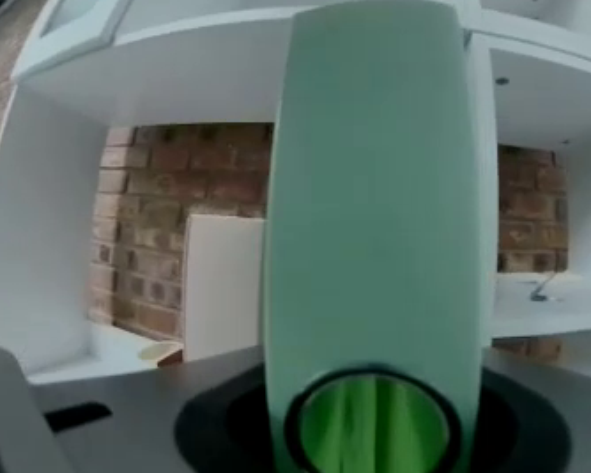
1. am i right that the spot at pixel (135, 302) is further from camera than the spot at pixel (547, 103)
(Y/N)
Y.
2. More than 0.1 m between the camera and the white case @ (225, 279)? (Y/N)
Y.
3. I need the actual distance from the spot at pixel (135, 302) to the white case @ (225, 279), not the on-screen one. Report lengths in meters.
My estimate is 0.557 m.
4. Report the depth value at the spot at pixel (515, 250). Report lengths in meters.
Around 0.389 m.
